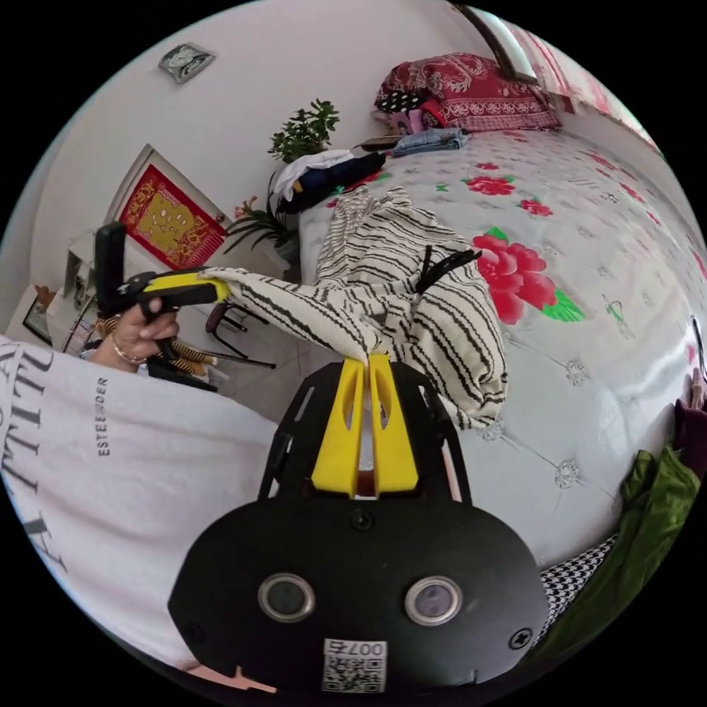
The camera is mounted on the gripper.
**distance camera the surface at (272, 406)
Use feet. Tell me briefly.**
6.2 feet from the camera.

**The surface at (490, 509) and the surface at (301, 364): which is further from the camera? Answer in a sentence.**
The surface at (301, 364) is more distant.

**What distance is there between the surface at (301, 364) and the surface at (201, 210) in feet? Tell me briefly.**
Best guess: 6.5 feet.

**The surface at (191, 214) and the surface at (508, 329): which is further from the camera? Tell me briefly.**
Farther: the surface at (191, 214)

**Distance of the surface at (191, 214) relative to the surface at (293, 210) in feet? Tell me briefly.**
About 5.4 feet.

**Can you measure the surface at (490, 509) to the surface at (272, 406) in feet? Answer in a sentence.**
I'd say 6.4 feet.

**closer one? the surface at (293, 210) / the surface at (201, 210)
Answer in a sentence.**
The surface at (293, 210) sits closer.

